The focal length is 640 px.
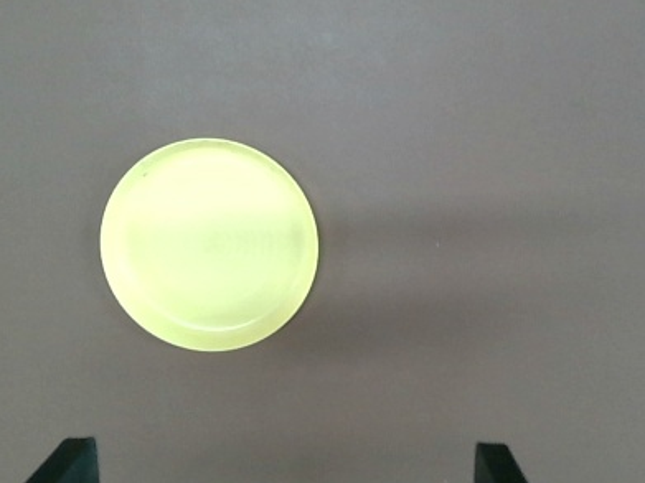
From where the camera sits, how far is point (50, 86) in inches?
21.20

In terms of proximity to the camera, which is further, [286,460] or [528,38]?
[286,460]

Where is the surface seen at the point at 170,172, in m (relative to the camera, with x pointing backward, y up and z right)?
(-0.547, 0.060, -0.130)

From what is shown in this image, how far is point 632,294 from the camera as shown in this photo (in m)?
0.568

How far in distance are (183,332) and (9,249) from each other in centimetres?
17.0

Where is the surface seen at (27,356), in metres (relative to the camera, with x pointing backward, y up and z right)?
(-0.583, -0.104, -0.267)

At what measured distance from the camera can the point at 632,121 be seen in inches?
21.28

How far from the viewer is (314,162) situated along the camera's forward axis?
0.549m

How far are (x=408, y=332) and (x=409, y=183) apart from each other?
13.4 centimetres

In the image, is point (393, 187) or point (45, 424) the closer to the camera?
point (393, 187)

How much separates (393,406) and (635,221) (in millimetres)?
273

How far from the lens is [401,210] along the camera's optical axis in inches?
21.89

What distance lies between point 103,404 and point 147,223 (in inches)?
6.93

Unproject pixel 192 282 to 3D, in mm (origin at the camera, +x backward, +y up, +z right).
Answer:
(-566, -36, -115)

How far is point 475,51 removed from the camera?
1.742 feet

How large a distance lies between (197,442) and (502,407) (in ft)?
0.930

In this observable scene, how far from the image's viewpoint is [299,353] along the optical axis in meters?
0.581

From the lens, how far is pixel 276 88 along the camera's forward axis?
0.538 meters

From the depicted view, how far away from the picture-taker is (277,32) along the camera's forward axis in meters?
0.529

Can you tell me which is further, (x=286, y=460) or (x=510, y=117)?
(x=286, y=460)

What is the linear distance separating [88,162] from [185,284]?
134 millimetres
